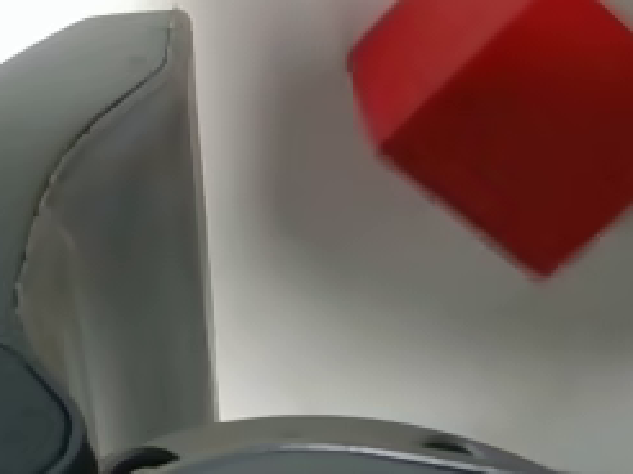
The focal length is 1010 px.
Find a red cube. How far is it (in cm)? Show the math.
Position in the image: (536, 94)
Edges: (435, 195), (610, 11)
Apparent size = sqrt((610 - 435)^2 + (195 - 11)^2) = 254 px
Actual size: about 3.9 cm
Depth = focal length * actual size / apparent size = 1010 * 3.9 / 254 = 15.5 cm
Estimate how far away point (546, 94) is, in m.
0.155
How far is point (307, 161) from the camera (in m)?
0.204
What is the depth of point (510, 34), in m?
0.151
